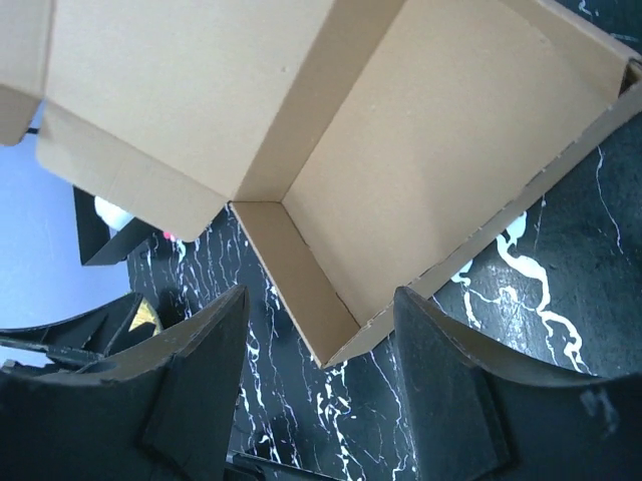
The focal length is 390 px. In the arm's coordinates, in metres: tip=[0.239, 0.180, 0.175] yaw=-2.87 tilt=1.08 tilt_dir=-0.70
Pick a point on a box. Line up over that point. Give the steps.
Box: pixel (375, 135)
Spot straight below the gripper: (500, 263)
Error right in the picture: about -0.100 m
Error up in the picture: about 0.099 m
Picture right, in the arm's axes = (cos(yaw), sin(yaw)) = (cos(-2.87), sin(-2.87)) = (-0.963, -0.268)
Picture up, in the arm's axes = (-sin(yaw), cos(yaw)) = (0.268, -0.963)
Move = error right * picture right + error up * picture up = -0.100 * (-0.963, -0.268) + 0.099 * (0.268, -0.963) = (0.123, -0.069) m
New position = tip + move = (0.239, 0.180) + (0.123, -0.069) = (0.362, 0.111) m
Distance to move = sqrt(0.123^2 + (-0.069)^2) = 0.141 m
Lined up to begin with (within 0.02 m)? 0.141 >= 0.02, so no
